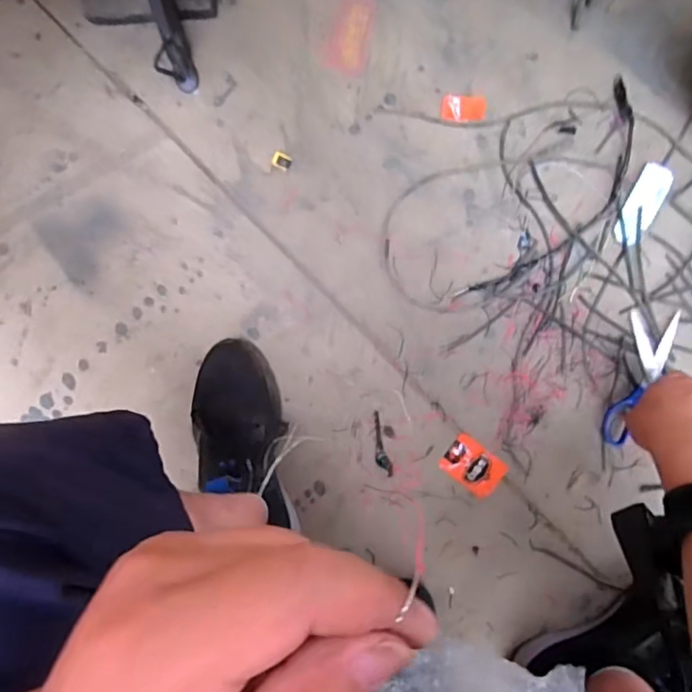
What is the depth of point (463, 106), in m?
0.646
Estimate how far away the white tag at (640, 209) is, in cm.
63.2
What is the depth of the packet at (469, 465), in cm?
66.7
